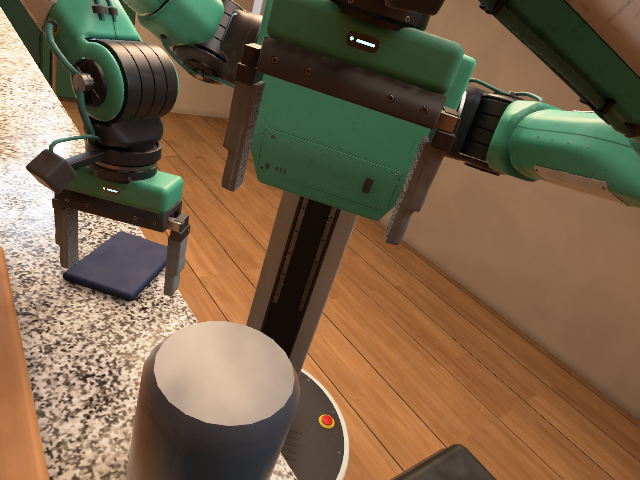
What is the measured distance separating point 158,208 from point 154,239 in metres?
2.048

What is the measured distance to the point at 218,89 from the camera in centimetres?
446.3

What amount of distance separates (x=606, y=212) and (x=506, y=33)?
3.753 feet

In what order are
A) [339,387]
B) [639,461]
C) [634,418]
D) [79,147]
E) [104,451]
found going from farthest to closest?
1. [634,418]
2. [639,461]
3. [339,387]
4. [79,147]
5. [104,451]

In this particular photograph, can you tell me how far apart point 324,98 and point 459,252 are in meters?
2.421

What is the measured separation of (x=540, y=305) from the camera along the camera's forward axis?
2.563 metres

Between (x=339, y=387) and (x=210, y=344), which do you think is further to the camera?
(x=339, y=387)

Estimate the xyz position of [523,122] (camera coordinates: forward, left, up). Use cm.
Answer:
(63.7, -28.3, 16.3)

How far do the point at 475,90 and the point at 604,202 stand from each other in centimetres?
194.0

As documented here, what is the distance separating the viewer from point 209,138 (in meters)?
3.987

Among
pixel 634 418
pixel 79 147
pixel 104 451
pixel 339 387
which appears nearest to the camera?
pixel 104 451

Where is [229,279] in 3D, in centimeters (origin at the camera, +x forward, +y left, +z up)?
(226.3, 44.7, -19.5)

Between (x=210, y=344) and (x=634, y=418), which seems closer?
(x=210, y=344)

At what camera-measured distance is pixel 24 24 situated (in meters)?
2.557

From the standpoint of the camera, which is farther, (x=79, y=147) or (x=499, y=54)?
(x=499, y=54)

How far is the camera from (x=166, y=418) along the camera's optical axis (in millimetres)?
275

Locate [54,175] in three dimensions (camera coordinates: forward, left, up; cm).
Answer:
(36.8, 21.3, 5.2)

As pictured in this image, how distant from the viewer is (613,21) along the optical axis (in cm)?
25.5

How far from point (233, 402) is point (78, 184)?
0.292m

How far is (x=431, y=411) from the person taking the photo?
1.874m

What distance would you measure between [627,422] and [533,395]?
1.592 ft

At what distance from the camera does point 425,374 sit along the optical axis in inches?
81.37

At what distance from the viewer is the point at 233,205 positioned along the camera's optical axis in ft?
9.802
